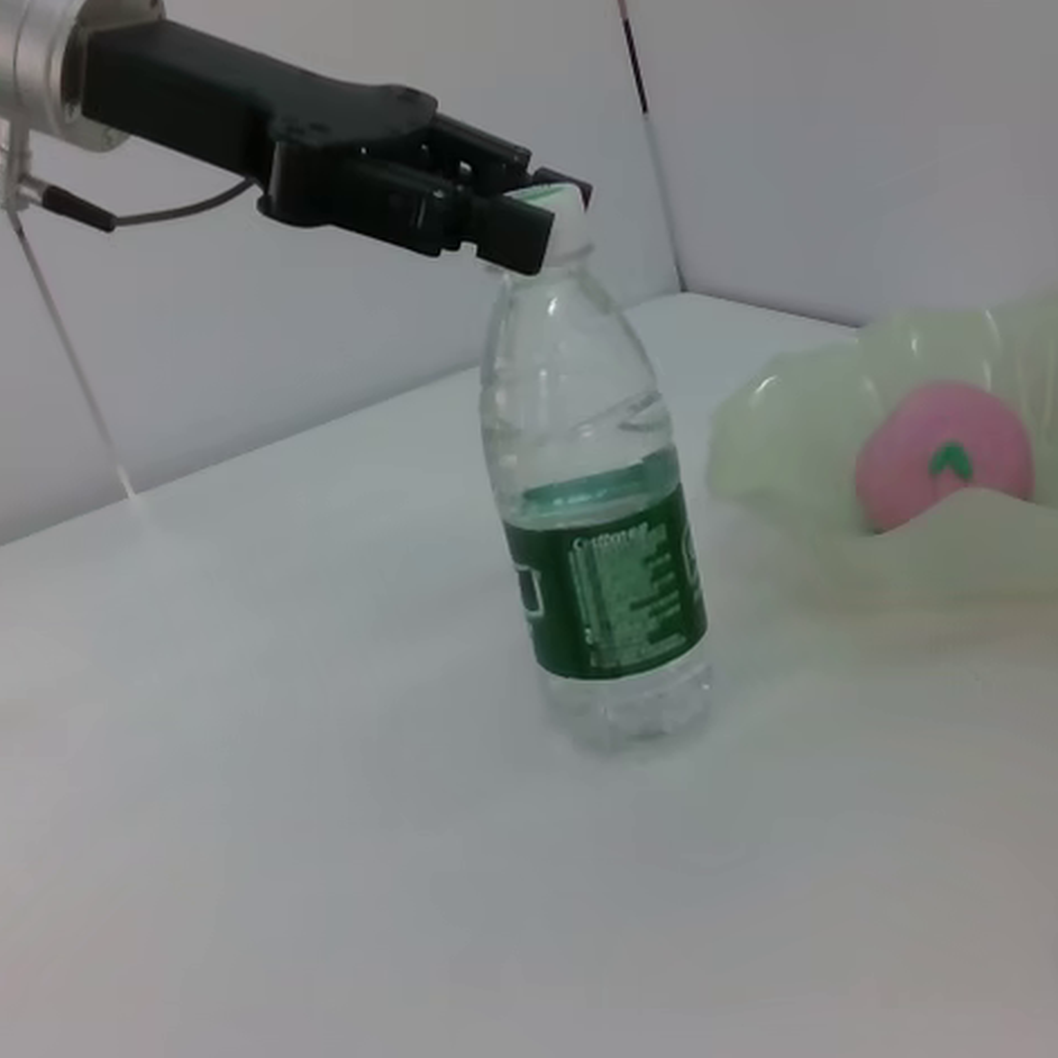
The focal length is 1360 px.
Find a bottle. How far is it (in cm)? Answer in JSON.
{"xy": [580, 452], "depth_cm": 41.8}
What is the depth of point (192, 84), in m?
0.381
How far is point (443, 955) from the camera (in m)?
0.380
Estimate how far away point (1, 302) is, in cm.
76.0
